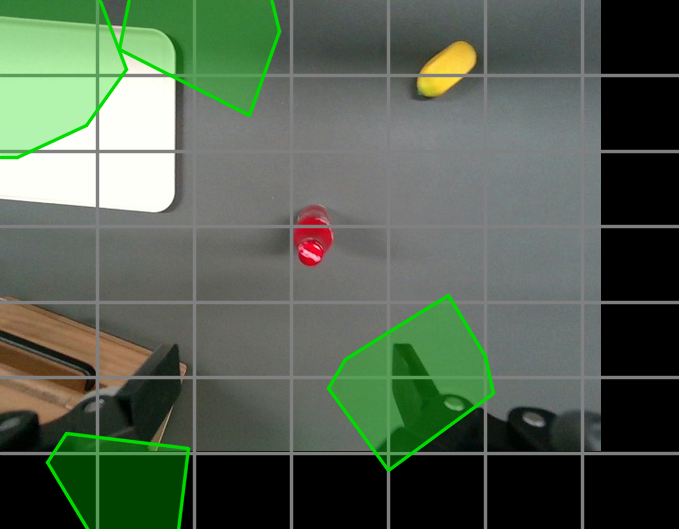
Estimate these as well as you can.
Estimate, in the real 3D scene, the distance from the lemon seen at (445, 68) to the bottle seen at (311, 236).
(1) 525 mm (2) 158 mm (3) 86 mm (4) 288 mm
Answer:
4
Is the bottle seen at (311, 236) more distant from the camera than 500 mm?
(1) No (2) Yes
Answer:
1
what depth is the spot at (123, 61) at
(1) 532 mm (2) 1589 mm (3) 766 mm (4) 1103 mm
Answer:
1
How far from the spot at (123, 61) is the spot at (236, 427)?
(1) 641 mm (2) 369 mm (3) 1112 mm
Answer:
1
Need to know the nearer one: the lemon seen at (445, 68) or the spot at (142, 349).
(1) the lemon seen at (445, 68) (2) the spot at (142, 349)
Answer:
1
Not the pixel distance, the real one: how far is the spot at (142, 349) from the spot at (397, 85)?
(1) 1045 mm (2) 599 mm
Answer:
2
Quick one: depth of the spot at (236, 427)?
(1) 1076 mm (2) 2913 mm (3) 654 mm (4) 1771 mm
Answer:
3
